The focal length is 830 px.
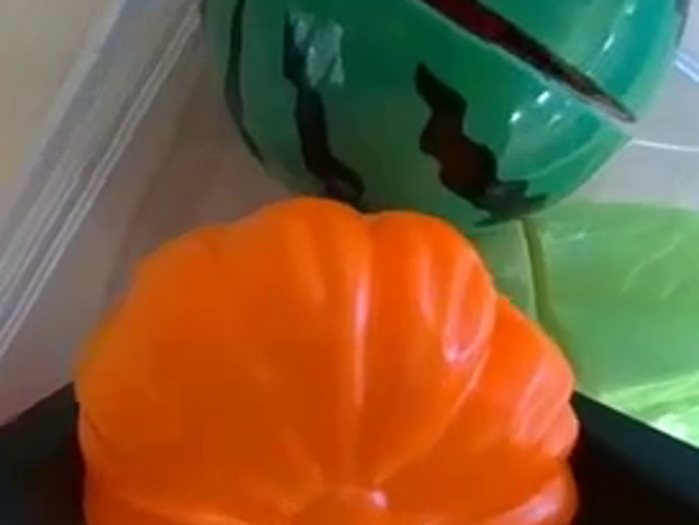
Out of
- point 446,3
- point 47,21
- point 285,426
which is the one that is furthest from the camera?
point 47,21

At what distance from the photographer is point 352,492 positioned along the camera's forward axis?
0.076m

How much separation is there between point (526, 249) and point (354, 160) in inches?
1.46

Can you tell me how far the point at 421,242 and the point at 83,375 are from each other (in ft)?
0.117

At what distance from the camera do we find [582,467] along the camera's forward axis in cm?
8.9

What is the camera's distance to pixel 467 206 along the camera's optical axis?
0.106 metres

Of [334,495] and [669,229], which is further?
[669,229]

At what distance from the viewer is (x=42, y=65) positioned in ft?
0.406

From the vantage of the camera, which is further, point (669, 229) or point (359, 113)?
point (669, 229)

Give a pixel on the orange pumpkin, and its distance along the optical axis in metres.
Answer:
[326,452], 0.075 metres

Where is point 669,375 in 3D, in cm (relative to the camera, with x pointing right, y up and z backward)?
(4.6, -1.6, -12.8)

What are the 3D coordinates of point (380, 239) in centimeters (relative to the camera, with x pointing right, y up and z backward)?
(0.3, 0.2, -8.2)

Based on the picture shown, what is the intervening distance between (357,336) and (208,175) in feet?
0.213

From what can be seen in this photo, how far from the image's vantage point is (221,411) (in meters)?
0.075

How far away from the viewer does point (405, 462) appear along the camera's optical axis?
0.077 m

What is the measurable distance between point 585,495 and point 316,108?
0.053 meters

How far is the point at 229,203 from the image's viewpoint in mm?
135

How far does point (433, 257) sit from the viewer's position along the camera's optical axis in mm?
81
